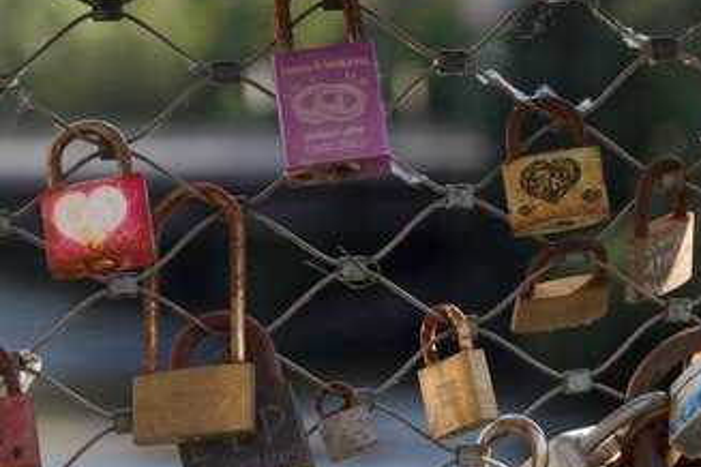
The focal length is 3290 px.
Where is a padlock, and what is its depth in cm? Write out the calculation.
Location: (202, 382)
Opposite edges: (187, 440), (215, 187)
Span in pixels = √((215 − 187)² + (440 − 187)²) = 255 px
Real span ≈ 8.5 cm
Depth = focal length × real span ÷ span in pixels = 3290 × 8.5 ÷ 255 = 109.7 cm
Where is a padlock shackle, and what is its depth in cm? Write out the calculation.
Location: (234, 270)
Opposite edges: (157, 369), (215, 185)
Span in pixels = √((215 − 157)² + (369 − 185)²) = 193 px
Real span ≈ 6.6 cm
Depth = focal length × real span ÷ span in pixels = 3290 × 6.6 ÷ 193 = 112.5 cm
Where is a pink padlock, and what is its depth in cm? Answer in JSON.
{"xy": [329, 91], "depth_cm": 110.2}
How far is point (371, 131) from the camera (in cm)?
110.2
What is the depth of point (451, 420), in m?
1.146
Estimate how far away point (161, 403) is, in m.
1.098
